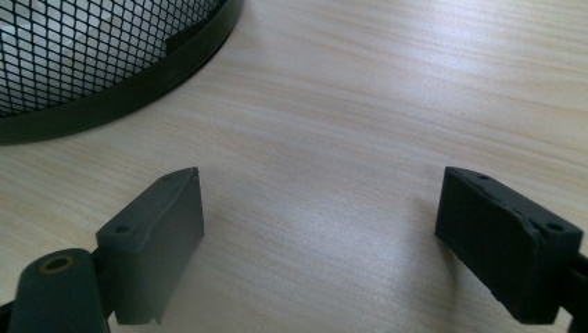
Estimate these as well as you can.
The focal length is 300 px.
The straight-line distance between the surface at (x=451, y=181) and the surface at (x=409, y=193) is 0.049 m.
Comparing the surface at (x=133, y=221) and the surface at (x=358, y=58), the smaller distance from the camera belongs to the surface at (x=133, y=221).
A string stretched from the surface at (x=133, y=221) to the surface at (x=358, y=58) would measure 0.163 m.
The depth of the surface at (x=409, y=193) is 0.141 m.
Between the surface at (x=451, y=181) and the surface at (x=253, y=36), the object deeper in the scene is the surface at (x=253, y=36).
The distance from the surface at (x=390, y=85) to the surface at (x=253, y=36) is 0.096 m.
